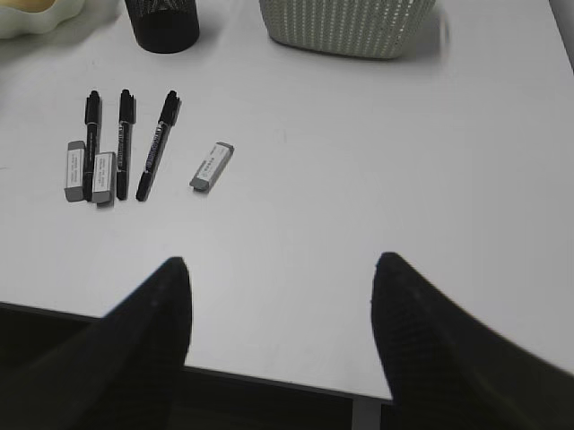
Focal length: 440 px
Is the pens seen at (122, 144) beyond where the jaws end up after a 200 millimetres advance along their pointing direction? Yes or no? yes
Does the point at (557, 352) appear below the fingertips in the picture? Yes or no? yes
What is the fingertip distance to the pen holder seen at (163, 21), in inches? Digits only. 17.5
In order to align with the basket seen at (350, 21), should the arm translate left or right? right
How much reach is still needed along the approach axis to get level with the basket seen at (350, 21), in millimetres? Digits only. 403
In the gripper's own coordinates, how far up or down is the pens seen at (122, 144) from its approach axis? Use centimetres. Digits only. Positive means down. 5.5
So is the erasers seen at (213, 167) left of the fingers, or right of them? left
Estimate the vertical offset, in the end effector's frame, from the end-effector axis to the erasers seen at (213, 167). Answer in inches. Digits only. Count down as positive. 2.7
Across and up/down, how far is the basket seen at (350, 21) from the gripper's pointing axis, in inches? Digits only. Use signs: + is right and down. (3.0, -2.0)
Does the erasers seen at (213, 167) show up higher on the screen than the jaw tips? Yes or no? yes
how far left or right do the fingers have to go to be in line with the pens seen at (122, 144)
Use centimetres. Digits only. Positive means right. -14.9
